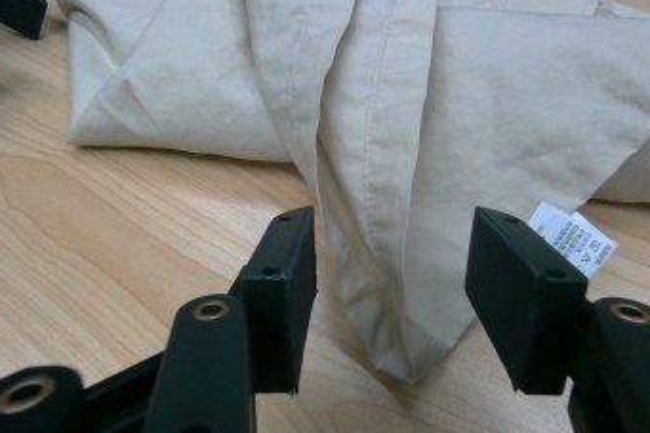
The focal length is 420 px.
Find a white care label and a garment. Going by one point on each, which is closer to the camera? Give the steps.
White care label: at (586, 247), depth ~ 12.1 cm
Garment: at (443, 103), depth ~ 14.4 cm
Compare the depths: 12.1 < 14.4
Closer to the camera: white care label
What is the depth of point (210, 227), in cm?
15.1
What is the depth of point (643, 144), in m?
0.13
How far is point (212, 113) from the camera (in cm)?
15.1
